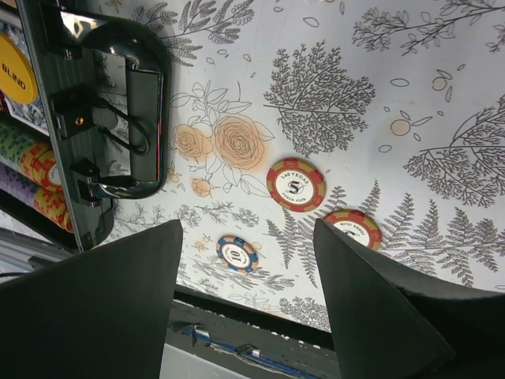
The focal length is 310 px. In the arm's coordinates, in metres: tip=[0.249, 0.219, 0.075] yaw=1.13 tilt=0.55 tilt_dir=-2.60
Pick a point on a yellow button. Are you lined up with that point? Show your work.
Yellow button: at (18, 84)
Going straight down, the gripper lands at: (291, 169)
Gap right in the picture: about -0.187 m
Gap up in the picture: about 0.041 m
Picture right, in the arm's axes = (cos(yaw), sin(yaw)) = (cos(1.13), sin(1.13)) = (0.427, 0.904)
Picture up, in the arm's axes = (-sin(yaw), cos(yaw)) = (-0.904, 0.427)
Move = gap right * picture right + gap up * picture up = -0.187 * (0.427, 0.904) + 0.041 * (-0.904, 0.427) = (-0.117, -0.152) m
Goal = tip + move = (0.249, 0.219) + (-0.117, -0.152) = (0.132, 0.067) m
Distance to move = sqrt((-0.117)^2 + (-0.152)^2) = 0.192 m
Lined up (within 0.02 m)? 0.192 >= 0.02, so no
